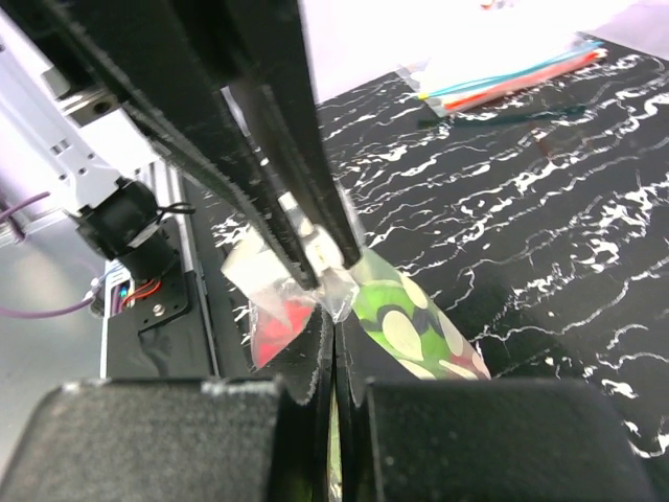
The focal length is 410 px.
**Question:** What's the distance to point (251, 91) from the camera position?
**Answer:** About 10.6 cm from the camera.

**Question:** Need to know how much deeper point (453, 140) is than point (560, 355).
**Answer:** 23.6 cm farther.

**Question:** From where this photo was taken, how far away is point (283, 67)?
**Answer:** About 9.9 cm from the camera.

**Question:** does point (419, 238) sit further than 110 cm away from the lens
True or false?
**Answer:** False

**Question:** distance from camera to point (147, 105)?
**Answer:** About 8.9 cm from the camera.

